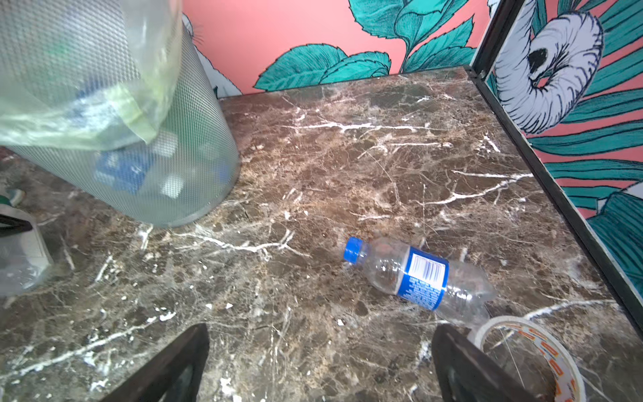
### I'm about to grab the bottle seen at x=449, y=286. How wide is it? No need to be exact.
Close to 5 cm.

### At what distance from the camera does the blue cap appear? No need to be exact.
The depth is 28 cm.

